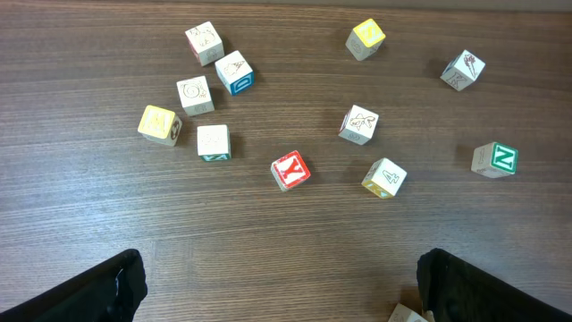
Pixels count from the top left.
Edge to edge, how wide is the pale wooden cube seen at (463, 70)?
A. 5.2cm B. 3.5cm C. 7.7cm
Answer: B
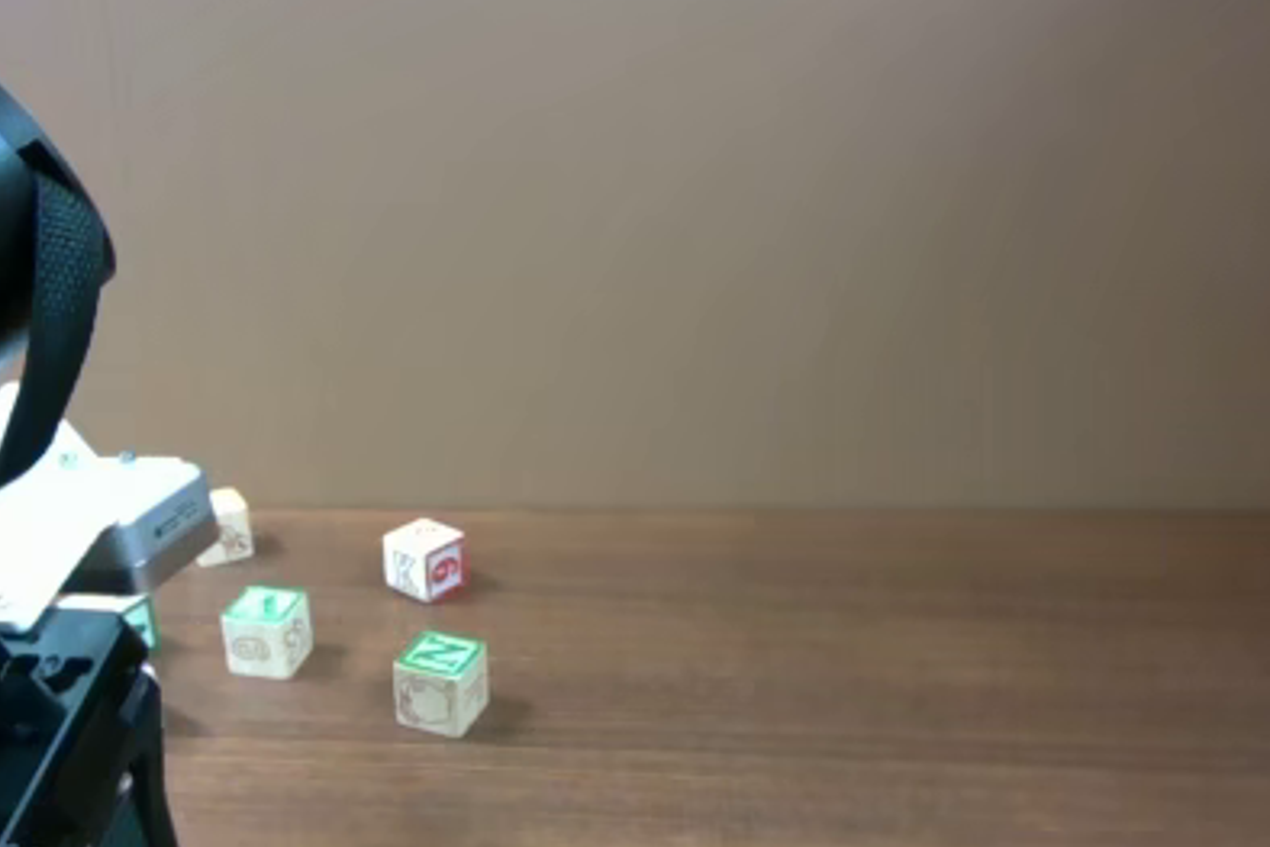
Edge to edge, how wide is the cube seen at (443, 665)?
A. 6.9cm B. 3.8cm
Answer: B
